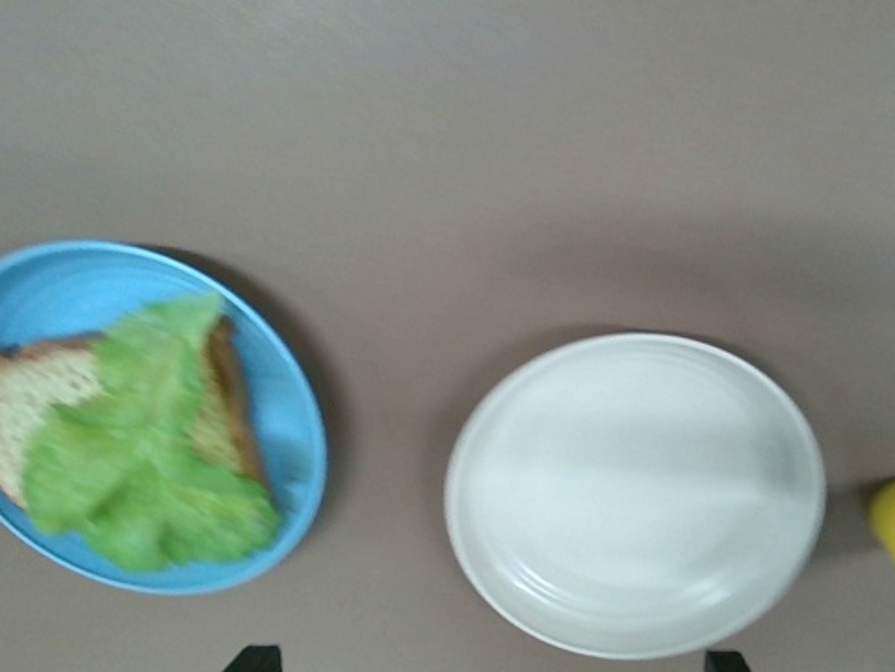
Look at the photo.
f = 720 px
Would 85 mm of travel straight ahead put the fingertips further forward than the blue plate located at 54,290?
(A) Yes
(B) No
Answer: (B)
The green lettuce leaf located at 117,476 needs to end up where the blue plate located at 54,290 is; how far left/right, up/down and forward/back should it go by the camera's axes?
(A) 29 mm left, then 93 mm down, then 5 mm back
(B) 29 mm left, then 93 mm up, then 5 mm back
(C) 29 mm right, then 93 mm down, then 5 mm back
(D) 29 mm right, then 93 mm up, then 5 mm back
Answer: (B)
